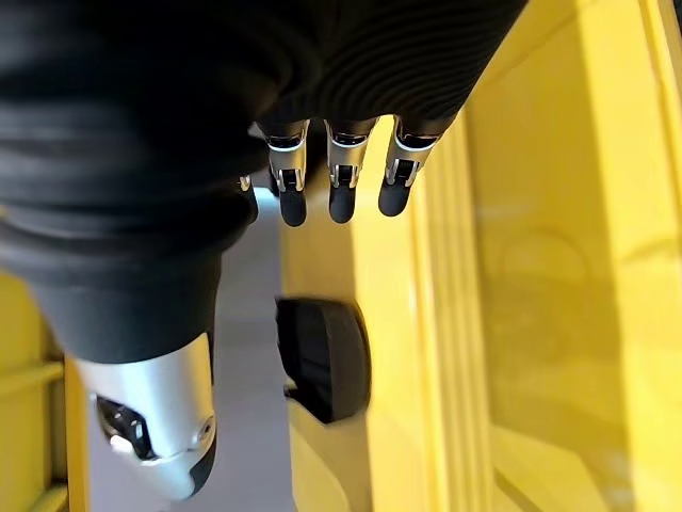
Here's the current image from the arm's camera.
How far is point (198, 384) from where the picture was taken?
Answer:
roughly 78 millimetres
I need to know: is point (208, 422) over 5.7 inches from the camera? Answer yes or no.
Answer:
no
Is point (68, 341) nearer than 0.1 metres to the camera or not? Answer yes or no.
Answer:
yes
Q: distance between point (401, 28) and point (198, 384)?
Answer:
roughly 84 millimetres
